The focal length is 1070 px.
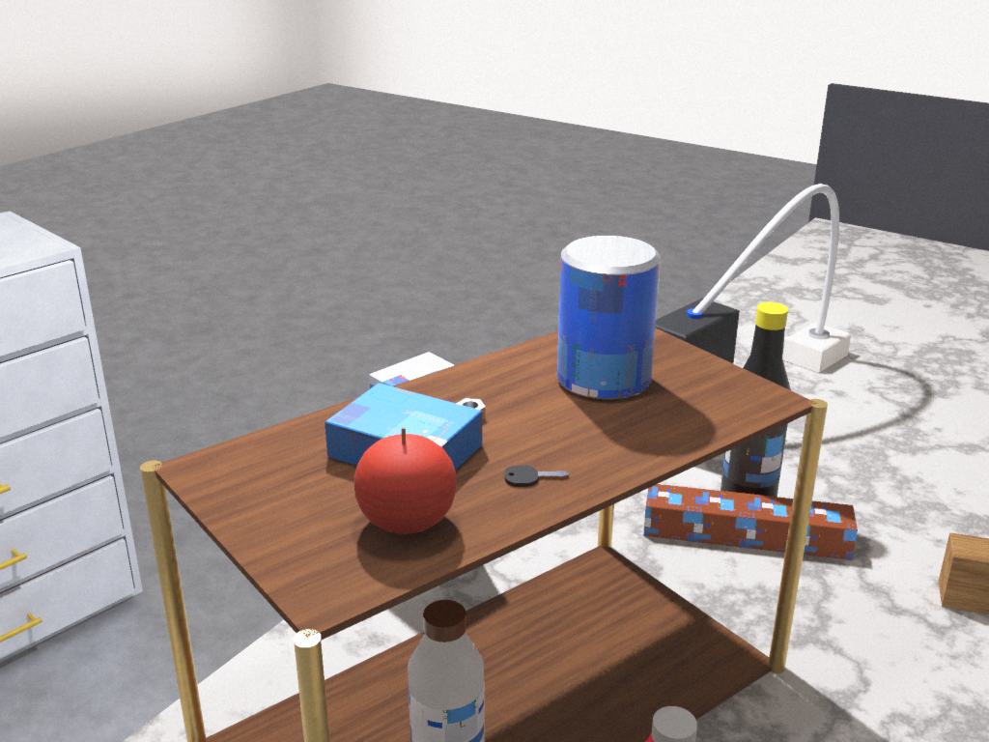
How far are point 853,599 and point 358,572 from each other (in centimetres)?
58.2

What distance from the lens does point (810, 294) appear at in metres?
1.689

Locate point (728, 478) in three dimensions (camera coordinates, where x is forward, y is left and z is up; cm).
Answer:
(113.4, -24.7, -11.4)

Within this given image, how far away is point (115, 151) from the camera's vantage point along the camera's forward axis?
210.88 inches

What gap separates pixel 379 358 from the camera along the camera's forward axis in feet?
10.747

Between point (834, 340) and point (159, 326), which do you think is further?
point (159, 326)

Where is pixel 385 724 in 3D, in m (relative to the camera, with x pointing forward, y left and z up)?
(0.870, 0.088, -0.286)

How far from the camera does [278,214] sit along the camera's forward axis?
4.485m

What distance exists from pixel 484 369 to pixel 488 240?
3391mm

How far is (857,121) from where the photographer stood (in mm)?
1909

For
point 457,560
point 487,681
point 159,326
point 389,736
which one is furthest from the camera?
point 159,326

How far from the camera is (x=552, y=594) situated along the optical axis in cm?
101.7

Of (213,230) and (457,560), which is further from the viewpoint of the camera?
(213,230)

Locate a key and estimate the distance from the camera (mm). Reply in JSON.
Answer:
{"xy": [528, 475], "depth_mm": 721}

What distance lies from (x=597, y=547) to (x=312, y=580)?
19.99 inches

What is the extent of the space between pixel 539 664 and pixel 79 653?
148.1 centimetres

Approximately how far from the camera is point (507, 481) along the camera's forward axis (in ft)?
2.350

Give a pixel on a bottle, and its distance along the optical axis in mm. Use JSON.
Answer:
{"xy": [445, 679], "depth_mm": 749}

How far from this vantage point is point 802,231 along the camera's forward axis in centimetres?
195.1
